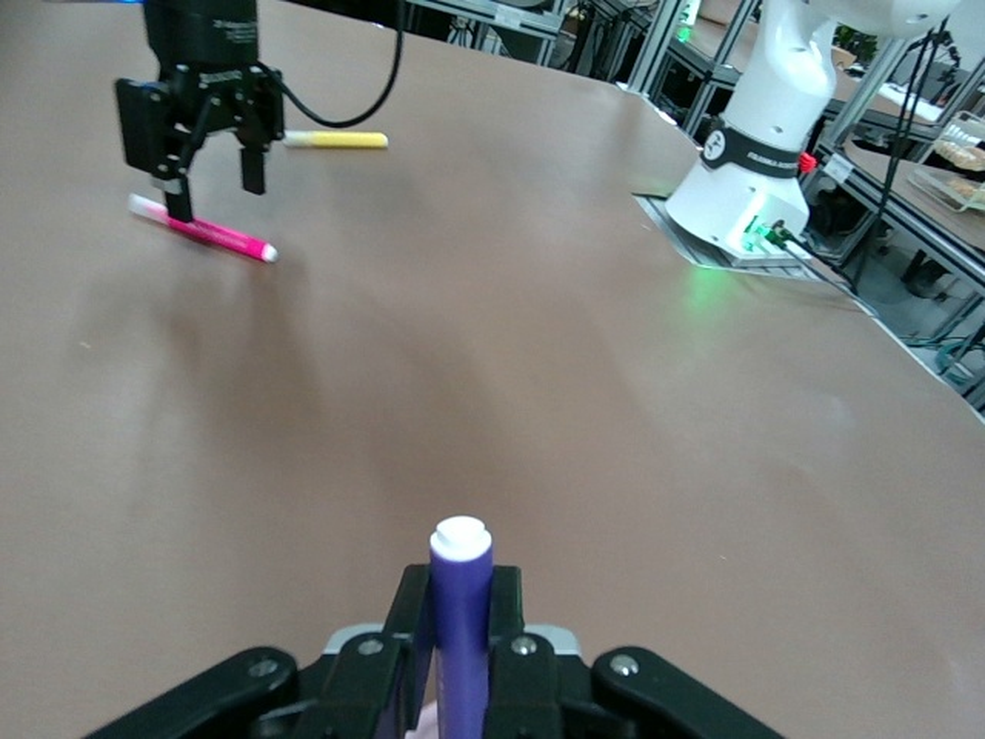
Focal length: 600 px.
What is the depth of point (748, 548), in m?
0.44
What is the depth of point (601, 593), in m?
0.38
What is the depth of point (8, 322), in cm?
41.0
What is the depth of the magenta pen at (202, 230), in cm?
54.3
